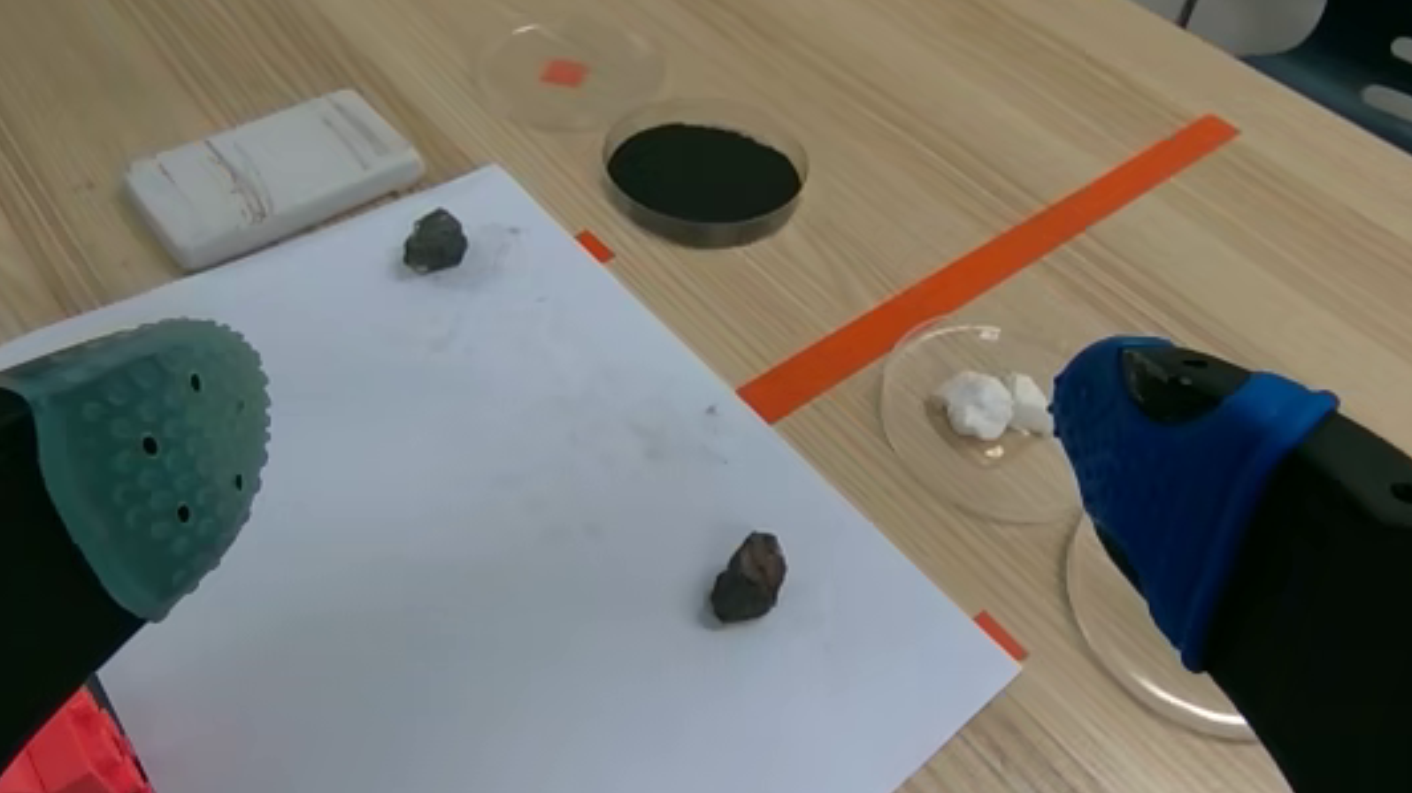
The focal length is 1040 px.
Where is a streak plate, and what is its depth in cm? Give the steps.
Pixel: (272, 176)
Edges: (146, 222), (400, 134)
Size in the image = √((400 − 146)² + (222 − 134)²) = 269 px
Actual size ≈ 10.4 cm
Distance from the camera = focal length × actual size / size in the image = 1040 × 10.4 / 269 = 40.2 cm
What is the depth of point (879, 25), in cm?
57.1
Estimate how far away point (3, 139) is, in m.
0.44
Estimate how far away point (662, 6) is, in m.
0.56
